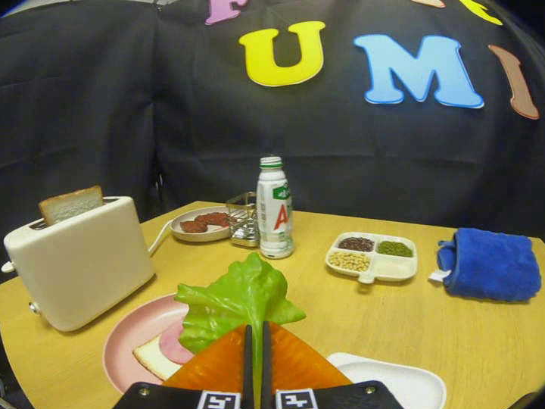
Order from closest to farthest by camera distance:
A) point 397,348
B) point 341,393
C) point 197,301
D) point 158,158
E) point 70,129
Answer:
point 341,393 → point 197,301 → point 397,348 → point 70,129 → point 158,158

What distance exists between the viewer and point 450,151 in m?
0.52

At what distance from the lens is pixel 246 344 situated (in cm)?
10.5

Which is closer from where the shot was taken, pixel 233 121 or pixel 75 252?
pixel 75 252

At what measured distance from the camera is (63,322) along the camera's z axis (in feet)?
0.68

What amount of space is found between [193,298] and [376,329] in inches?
9.03

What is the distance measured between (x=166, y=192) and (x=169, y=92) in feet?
1.68

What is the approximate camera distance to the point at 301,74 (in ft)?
2.18

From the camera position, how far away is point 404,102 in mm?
546

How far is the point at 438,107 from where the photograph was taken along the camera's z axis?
19.64 inches

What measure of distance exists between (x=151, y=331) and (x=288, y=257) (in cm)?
28.6

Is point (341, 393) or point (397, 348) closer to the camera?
point (341, 393)

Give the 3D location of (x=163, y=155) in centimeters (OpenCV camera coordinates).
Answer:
(-47.4, -25.6, 99.7)

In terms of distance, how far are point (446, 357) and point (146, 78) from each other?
1.36m

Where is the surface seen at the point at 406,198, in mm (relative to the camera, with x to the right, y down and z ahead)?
(362, -26, 605)

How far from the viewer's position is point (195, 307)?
15.3 centimetres

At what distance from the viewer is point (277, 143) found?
756 mm
